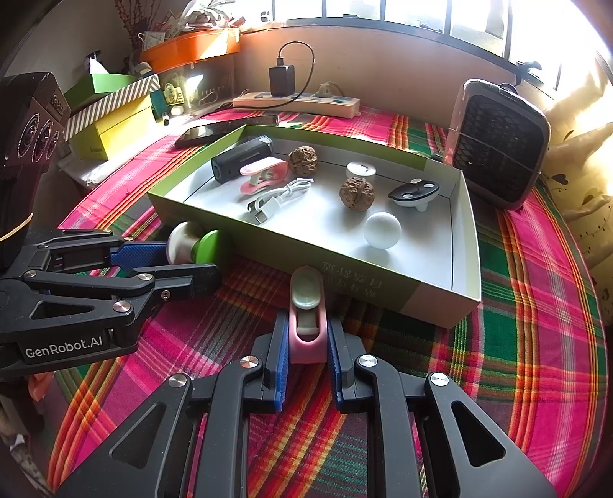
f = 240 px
How far is the surface at (382, 246) from where the picture was taken?
Options: 15.3 cm | 31.0 cm | 7.6 cm | 3.7 cm
=> 15.3 cm
What distance is the surface at (414, 124) from the camera at?
Options: 68.6 cm | 129.6 cm | 36.3 cm | 19.2 cm
=> 36.3 cm
Is it more than 60 cm from the camera to the surface at (434, 109)?
Options: Yes | No
=> No
Of the two, the surface at (384, 94) and the surface at (461, 168), which is closest to the camera?
Options: the surface at (461, 168) | the surface at (384, 94)
=> the surface at (461, 168)
